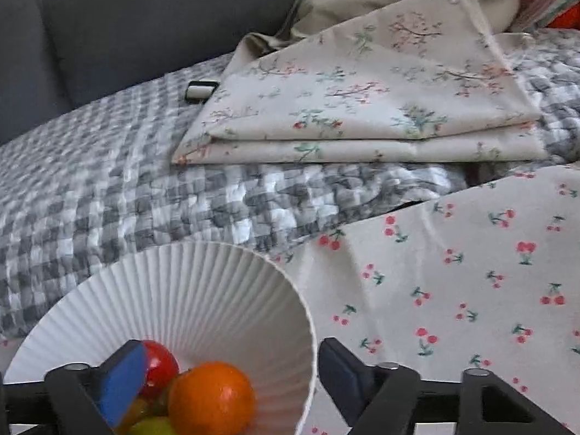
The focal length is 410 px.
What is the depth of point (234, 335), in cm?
23.8
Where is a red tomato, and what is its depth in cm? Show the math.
Location: (163, 368)
Endpoints: (158, 396), (161, 344)
Span in pixels = √((161 - 158)² + (396 - 344)²) = 52 px
True span ≈ 3.0 cm
Distance = focal length × true span / span in pixels = 410 × 3.0 / 52 = 23.7 cm
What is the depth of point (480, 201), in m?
0.24
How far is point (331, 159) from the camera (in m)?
0.30
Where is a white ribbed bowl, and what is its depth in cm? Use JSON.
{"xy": [212, 301], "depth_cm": 26.0}
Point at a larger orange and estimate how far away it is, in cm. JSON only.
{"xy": [212, 400], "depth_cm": 17.2}
